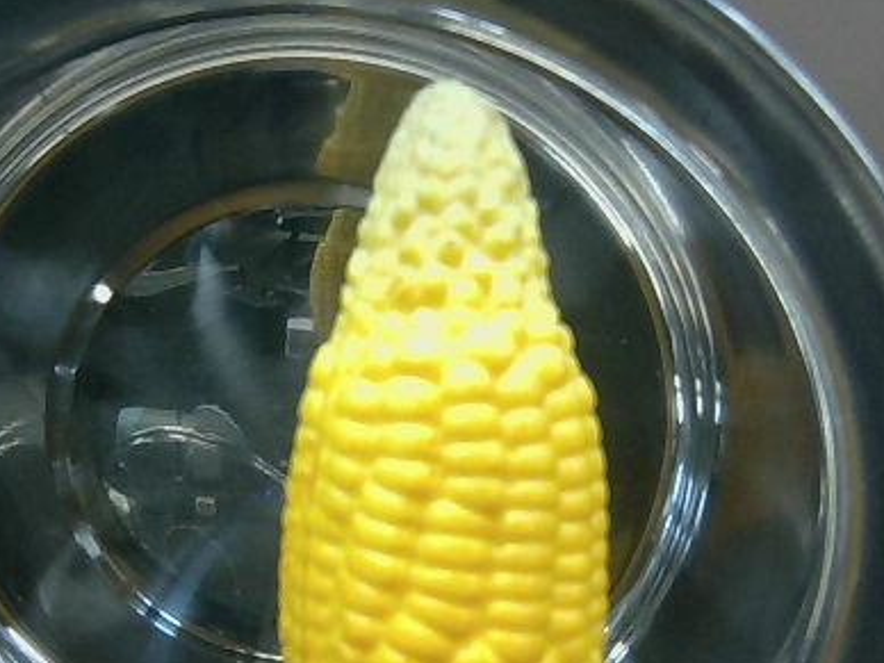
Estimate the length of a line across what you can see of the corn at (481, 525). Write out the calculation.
Actual size ≈ 4.2 cm
Edges: (283, 525), (607, 525)
Size in pixels = 607 - 283 = 324 px
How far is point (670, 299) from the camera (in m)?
0.24
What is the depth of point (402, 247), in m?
0.13
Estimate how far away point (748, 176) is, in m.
0.18
